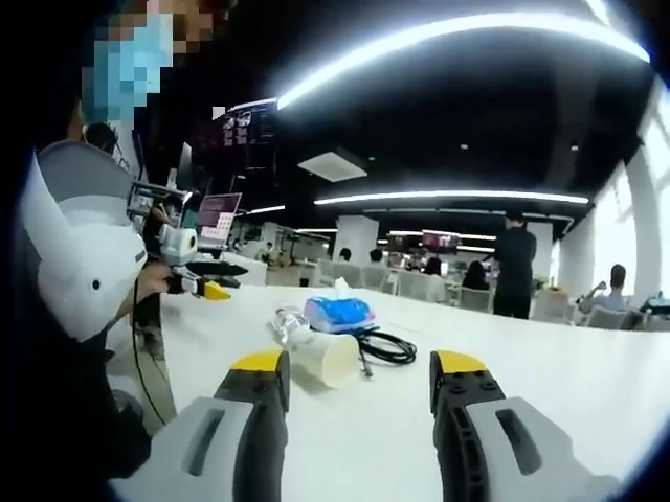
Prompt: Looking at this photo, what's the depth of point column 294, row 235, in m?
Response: Estimated at 5.249 metres.

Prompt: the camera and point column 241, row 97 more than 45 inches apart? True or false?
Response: True

